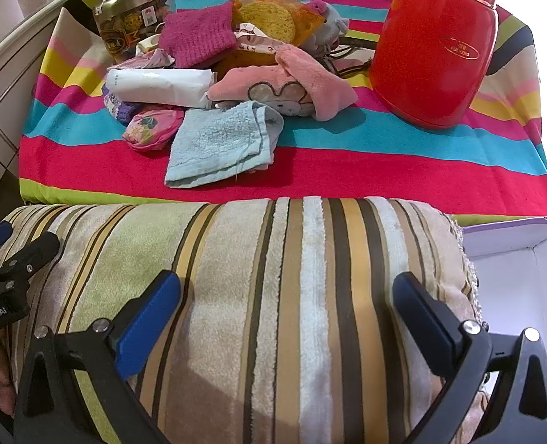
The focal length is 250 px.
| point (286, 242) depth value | 12.5 centimeters |
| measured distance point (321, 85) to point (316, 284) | 17.1 centimeters |
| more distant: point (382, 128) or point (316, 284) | point (382, 128) |
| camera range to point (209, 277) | 11.8 centimeters |
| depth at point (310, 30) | 22.1 centimeters |
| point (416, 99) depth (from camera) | 21.2 centimeters |
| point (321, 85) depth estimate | 19.4 centimeters |
